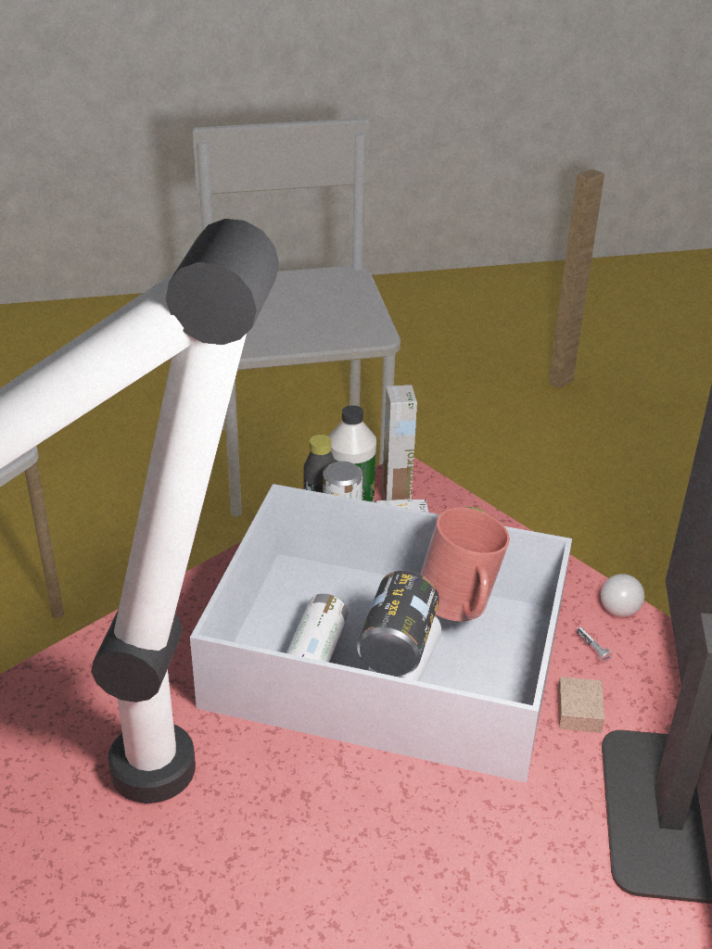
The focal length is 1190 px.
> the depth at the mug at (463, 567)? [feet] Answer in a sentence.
The depth of the mug at (463, 567) is 4.6 ft.
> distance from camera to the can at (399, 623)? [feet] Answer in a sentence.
The distance from the camera to the can at (399, 623) is 4.4 ft.
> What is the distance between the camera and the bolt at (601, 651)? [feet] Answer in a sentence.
In camera coordinates, the bolt at (601, 651) has a depth of 4.9 ft.
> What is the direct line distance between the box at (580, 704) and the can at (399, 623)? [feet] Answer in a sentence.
The estimated distance from the can at (399, 623) to the box at (580, 704) is 0.8 ft.
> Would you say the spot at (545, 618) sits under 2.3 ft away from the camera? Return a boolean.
False
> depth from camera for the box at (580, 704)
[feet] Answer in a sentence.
The depth at the box at (580, 704) is 4.6 ft.
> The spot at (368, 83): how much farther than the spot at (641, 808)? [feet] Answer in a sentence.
The spot at (368, 83) is farther from the camera than the spot at (641, 808) by 7.6 ft.
